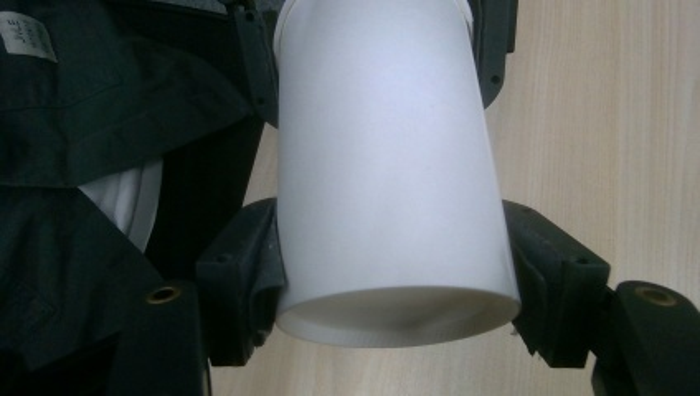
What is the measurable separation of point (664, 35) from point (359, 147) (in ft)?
0.857

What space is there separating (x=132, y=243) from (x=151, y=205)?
0.100 feet

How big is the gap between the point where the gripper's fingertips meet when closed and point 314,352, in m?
0.084

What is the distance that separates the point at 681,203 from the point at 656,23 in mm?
114

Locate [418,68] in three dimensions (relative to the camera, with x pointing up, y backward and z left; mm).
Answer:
(29, -81, -16)

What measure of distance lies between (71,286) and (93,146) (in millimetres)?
92

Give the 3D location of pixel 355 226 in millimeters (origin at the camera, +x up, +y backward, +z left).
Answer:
(-6, -69, -1)

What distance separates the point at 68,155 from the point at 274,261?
0.235m

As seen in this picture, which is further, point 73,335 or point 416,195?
point 73,335

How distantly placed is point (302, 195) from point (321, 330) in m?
0.034

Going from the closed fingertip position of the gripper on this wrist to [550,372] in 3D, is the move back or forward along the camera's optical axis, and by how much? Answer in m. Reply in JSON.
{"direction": "forward", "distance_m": 0.062}

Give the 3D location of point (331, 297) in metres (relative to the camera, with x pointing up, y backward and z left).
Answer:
(-0.019, -0.069, 0.003)

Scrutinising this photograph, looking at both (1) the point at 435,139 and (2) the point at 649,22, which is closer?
(1) the point at 435,139

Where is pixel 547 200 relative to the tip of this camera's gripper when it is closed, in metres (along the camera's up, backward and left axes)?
(0.005, -0.079, -0.097)

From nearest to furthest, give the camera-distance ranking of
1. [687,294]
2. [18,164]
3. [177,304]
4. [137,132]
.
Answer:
1. [177,304]
2. [687,294]
3. [18,164]
4. [137,132]

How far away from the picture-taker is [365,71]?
0.079 metres

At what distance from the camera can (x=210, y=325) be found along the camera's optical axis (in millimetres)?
68

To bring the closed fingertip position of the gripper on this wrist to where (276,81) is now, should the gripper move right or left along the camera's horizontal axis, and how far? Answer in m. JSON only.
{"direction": "left", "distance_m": 0.033}

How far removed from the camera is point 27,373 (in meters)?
0.211

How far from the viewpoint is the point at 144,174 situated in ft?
0.844

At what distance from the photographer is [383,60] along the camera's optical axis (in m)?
0.080

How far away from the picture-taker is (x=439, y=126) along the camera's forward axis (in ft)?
0.251

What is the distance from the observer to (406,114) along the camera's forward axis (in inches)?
2.98

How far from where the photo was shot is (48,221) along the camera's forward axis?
22.4 cm

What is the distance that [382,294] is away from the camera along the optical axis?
0.226 ft

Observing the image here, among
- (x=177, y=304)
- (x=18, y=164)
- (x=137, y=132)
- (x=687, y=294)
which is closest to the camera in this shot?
(x=177, y=304)

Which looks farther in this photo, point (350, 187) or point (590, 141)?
point (590, 141)
